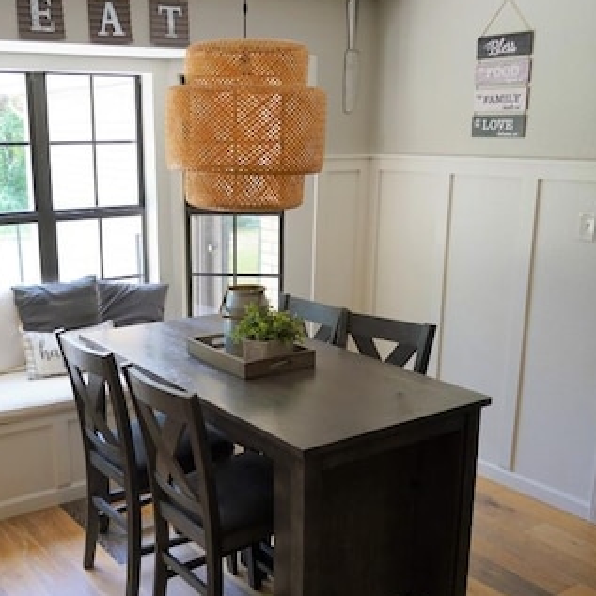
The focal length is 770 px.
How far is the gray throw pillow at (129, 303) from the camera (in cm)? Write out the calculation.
Endpoints: (98, 295), (167, 298)
Physical size ≈ 36.6 cm
Apparent size = √((167 - 98)² + (298 - 295)²) = 69 px
Depth = focal length · physical size / apparent size = 770 · 36.6 / 69 = 408.4 cm
